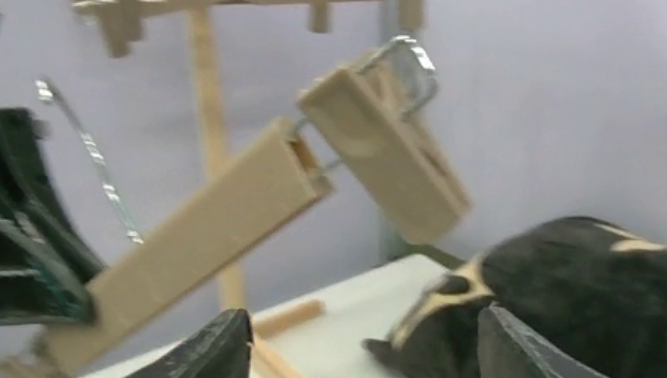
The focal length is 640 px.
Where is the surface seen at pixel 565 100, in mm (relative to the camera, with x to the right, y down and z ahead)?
(304, -115, 824)

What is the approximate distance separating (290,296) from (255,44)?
0.406 meters

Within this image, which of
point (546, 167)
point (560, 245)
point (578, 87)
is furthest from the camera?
point (546, 167)

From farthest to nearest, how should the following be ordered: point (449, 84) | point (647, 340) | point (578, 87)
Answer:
point (449, 84) → point (578, 87) → point (647, 340)

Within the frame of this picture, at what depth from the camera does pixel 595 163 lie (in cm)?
80.7

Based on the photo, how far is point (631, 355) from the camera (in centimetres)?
52.4

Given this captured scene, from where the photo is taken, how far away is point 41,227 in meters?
0.296

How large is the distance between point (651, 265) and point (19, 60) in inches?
28.17

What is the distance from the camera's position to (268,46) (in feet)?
2.969

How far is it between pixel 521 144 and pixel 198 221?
0.755 m

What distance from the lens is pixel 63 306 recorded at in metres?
0.272

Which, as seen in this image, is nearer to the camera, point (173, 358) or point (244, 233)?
point (173, 358)

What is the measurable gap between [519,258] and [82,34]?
22.21 inches

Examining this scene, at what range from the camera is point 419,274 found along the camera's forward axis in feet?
3.333

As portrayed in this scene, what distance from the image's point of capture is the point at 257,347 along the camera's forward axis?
793 mm

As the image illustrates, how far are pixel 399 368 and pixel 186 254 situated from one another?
55.6 centimetres

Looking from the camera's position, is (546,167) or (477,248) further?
(477,248)

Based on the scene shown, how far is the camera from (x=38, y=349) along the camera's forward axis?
0.295 metres

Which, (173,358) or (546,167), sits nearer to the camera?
(173,358)

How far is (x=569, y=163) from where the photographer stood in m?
0.842

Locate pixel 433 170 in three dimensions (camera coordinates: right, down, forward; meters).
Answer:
(0.029, -0.005, 0.180)

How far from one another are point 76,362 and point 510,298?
0.458 meters

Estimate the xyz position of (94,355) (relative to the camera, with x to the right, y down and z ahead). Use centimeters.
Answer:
(-10.4, 7.3, 27.6)
